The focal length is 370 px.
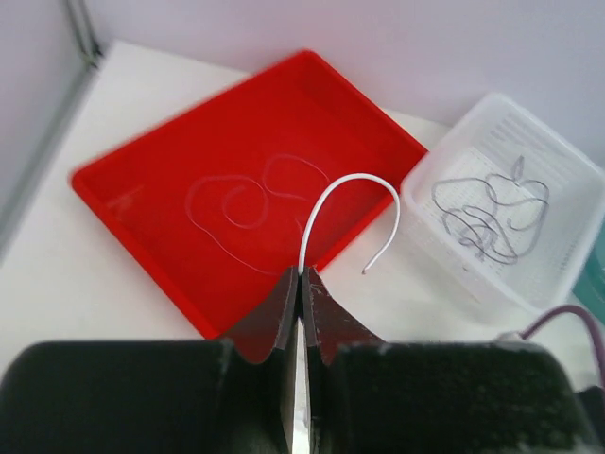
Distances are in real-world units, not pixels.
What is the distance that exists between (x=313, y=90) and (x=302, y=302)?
616mm

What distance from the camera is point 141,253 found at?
0.41 metres

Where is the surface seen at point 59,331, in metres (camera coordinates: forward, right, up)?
(0.429, -0.288, -0.115)

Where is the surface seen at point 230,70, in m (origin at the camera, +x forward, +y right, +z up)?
(0.669, -0.136, 0.294)

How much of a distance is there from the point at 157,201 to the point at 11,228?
0.19 m

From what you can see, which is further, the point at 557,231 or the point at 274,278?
the point at 557,231

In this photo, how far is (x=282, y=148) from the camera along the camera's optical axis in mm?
614

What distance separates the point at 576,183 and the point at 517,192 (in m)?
0.09

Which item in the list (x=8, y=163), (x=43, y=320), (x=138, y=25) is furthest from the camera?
(x=138, y=25)

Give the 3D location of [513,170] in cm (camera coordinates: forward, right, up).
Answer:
(69.9, 39.6, 11.8)

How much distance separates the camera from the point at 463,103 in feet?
2.27

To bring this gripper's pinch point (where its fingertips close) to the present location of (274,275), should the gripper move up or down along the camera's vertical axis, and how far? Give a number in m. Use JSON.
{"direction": "down", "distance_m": 0.042}

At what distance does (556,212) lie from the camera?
25.95 inches

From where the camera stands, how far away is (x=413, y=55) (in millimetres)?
616

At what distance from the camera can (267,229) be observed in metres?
0.55

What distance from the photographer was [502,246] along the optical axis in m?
0.63

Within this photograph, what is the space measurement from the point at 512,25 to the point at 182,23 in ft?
1.70

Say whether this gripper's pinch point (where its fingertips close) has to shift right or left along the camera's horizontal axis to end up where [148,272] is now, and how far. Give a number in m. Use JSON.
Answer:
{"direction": "left", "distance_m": 0.171}

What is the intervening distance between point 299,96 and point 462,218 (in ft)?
1.18

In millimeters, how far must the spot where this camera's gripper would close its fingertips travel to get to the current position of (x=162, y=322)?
368

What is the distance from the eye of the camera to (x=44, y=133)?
560mm

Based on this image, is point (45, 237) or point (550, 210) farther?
point (550, 210)

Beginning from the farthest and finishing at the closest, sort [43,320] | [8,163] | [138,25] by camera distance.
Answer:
1. [138,25]
2. [8,163]
3. [43,320]

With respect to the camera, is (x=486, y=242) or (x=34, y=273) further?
(x=486, y=242)

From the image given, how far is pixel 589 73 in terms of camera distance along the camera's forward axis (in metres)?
0.61

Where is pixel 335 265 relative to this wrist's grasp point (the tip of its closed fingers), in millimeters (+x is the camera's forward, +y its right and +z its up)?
(399, 46, -30)

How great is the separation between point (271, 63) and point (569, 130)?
0.59 m
